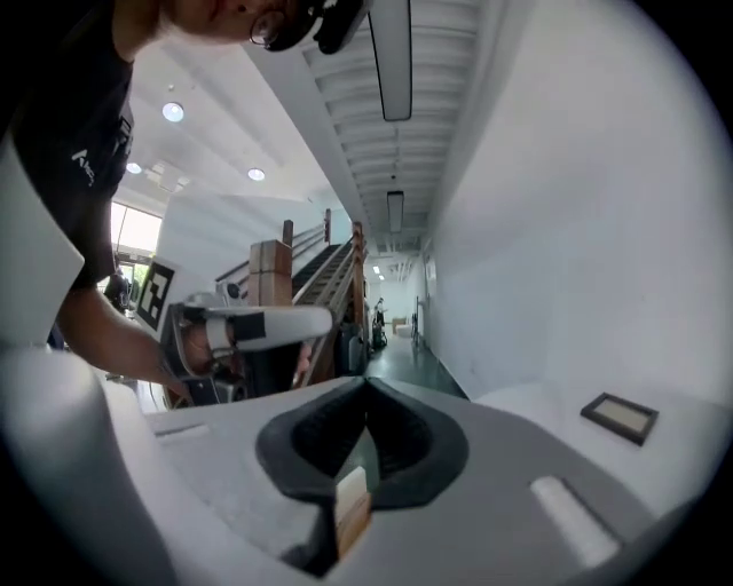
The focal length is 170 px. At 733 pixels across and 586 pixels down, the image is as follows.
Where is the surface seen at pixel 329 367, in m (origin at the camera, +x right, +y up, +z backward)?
(-0.381, -0.778, -1.602)

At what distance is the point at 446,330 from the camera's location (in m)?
2.32

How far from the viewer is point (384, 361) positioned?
110.54 inches

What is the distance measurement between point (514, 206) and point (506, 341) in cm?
82.5

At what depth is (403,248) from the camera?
429.4 centimetres

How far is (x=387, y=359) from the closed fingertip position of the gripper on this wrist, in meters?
3.03

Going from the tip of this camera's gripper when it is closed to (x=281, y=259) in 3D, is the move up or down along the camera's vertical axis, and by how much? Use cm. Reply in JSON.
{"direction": "up", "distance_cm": 20.7}

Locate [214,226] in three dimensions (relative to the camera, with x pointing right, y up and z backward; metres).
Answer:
(-1.956, 0.817, -1.704)

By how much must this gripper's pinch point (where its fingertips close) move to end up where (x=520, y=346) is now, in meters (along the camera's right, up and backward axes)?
(0.869, -0.266, -0.651)

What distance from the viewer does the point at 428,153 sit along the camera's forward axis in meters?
1.70

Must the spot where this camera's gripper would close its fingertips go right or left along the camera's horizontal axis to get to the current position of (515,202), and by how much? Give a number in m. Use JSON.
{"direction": "right", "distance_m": 0.850}

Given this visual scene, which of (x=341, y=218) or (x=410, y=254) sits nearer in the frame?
(x=410, y=254)

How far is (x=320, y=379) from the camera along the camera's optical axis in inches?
54.87

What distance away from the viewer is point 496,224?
3.222 ft

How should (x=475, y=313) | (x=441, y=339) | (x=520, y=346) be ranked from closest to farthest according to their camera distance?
(x=520, y=346) → (x=475, y=313) → (x=441, y=339)

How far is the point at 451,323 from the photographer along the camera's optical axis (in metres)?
2.07

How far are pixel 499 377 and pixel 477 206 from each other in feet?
4.36

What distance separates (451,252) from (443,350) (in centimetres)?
145.2

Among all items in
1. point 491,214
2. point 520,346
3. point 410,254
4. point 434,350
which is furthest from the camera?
point 410,254

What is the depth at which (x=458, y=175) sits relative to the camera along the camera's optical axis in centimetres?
148.1

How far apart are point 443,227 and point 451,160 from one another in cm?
91.0

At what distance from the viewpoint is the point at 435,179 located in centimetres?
215.7

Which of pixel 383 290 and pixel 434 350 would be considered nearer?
pixel 434 350

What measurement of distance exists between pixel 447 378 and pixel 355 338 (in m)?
1.32

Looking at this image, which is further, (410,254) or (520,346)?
(410,254)

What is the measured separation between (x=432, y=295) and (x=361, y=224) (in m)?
1.97

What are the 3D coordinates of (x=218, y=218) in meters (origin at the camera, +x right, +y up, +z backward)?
(-1.963, 0.945, -1.748)
